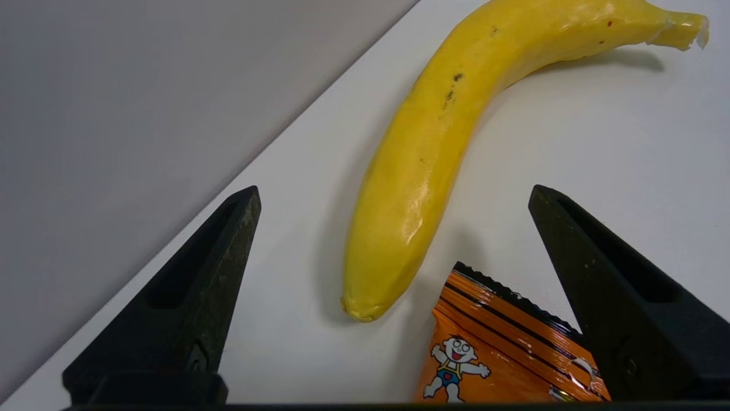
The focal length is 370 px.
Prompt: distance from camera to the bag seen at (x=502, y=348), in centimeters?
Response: 12.1 cm

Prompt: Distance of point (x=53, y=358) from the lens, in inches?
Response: 6.4 in

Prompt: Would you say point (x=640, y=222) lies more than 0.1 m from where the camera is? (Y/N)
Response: Y

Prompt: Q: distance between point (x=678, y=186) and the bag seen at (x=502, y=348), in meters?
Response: 0.123 m

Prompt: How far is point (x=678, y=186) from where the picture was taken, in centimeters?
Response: 16.7 cm

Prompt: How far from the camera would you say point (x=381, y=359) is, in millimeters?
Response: 150 mm

